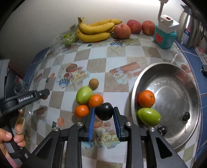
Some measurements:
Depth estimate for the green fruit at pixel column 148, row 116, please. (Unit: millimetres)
Roughly 133 millimetres

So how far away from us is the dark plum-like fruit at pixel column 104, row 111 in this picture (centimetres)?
Roughly 11.3 centimetres

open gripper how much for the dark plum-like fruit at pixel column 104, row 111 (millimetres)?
Roughly 28 millimetres

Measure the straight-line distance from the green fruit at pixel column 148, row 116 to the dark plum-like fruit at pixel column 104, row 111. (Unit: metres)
Roughly 0.095 metres

